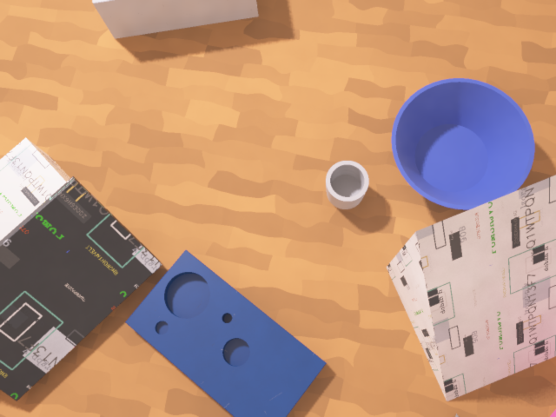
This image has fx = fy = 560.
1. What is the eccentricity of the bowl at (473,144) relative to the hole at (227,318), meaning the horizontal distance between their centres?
23.3 cm
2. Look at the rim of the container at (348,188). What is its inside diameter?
2.8 cm
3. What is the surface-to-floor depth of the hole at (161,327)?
0.5 cm
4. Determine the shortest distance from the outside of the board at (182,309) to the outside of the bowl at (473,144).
14.9 cm
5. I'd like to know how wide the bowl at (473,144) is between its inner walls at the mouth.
10.5 cm
